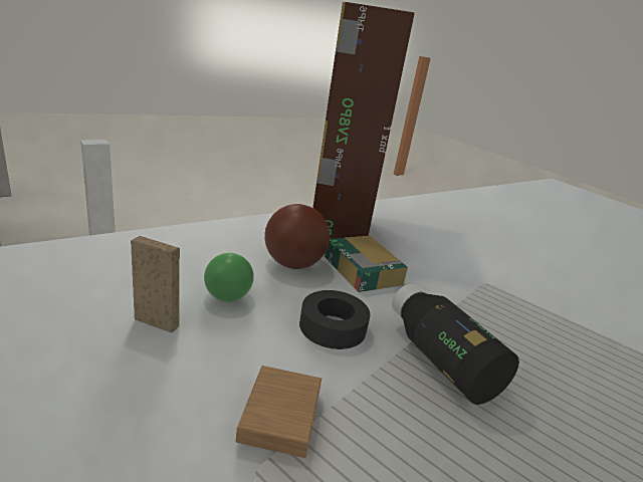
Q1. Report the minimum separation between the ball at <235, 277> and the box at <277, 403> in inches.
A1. 3.4

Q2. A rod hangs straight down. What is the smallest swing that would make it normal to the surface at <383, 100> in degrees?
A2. 90

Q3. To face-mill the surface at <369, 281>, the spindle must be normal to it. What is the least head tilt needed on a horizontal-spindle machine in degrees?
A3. 0

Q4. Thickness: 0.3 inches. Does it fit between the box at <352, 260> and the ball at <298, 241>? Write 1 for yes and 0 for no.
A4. 1

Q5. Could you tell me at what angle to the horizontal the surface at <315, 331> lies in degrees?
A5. 90

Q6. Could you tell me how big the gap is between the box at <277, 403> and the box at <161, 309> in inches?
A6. 3.3

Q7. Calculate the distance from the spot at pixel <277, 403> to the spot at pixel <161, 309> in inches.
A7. 4.8

